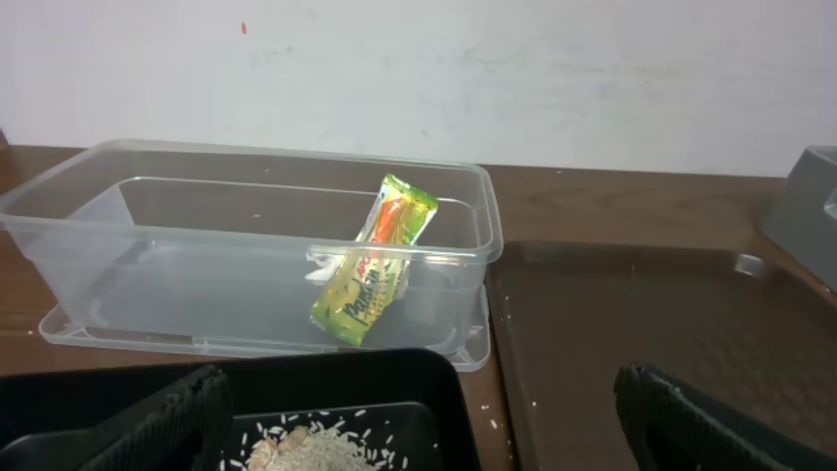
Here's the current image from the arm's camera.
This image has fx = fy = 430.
Left or right of the gripper: the dark brown serving tray seen at (704,313)?

My answer: right.

I want to know the distance between the gripper fingertips and the black tray seen at (399,383).

About 187 mm straight-line.

To center the gripper on the green-and-yellow wrapper, go left or right?

It's left for the green-and-yellow wrapper.

Distance the end effector must still advance to draw even with the green-and-yellow wrapper?

Looks like 162 mm.

